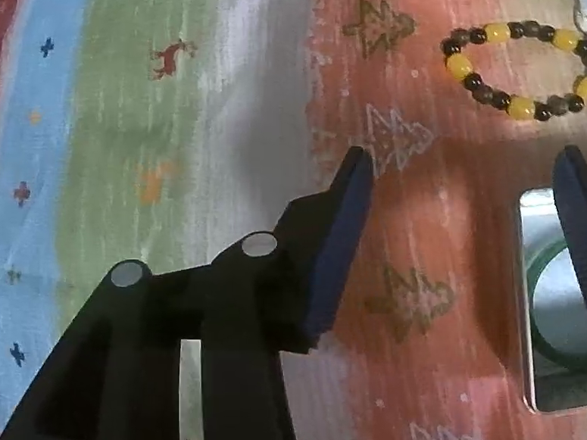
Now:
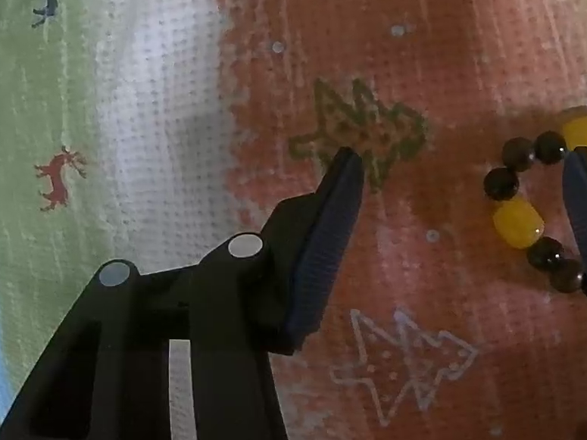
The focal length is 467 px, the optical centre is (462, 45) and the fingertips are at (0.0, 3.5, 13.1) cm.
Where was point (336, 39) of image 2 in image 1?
out of view
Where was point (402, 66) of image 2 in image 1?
out of view
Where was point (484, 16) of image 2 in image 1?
out of view
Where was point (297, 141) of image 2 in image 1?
[348, 26]
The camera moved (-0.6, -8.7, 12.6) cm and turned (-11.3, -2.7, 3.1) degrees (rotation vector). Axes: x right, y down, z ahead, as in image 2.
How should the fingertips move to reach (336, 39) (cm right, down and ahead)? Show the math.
Same point in image 1: out of view, so can't triangulate
Depth by eye ≈ 14.0 cm
Right of the camera = (x - centre x) * depth / focal length = (336 - 462) * 14.0 / 467 = -3.8 cm
Down from the camera = (y - centre y) * depth / focal length = (39 - 45) * 14.0 / 467 = -0.2 cm
From the fingertips = (right, down, depth) - fingertips = (-3.8, -0.2, 14.0) - (0.0, 3.5, 13.1) = (-3.8, -3.7, 0.9) cm
Would closing now pinch that exact spot? no
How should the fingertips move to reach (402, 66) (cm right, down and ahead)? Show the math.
Same point in image 1: out of view, so can't triangulate
Depth by eye ≈ 13.8 cm
Right of the camera = (x - centre x) * depth / focal length = (402 - 462) * 13.8 / 467 = -1.8 cm
Down from the camera = (y - centre y) * depth / focal length = (66 - 45) * 13.8 / 467 = 0.6 cm
From the fingertips = (right, down, depth) - fingertips = (-1.8, 0.6, 13.8) - (0.0, 3.5, 13.1) = (-1.8, -2.9, 0.7) cm
Would closing now pinch that exact spot? no
